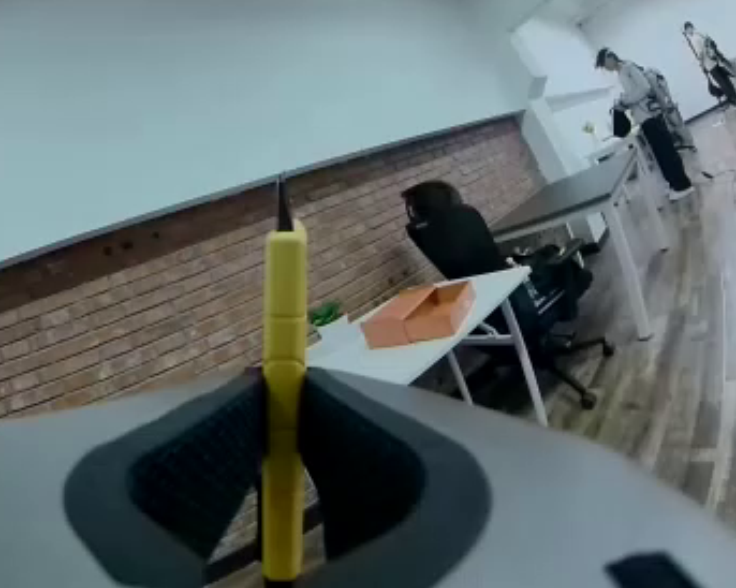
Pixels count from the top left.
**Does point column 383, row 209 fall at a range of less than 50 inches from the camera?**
no

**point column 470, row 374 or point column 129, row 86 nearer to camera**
Point column 129, row 86 sits closer.

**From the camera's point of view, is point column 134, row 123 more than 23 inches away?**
yes

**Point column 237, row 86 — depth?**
46.3 inches from the camera.

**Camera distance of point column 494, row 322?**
Around 50.6 inches.

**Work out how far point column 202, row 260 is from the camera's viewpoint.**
Approximately 46.3 inches.

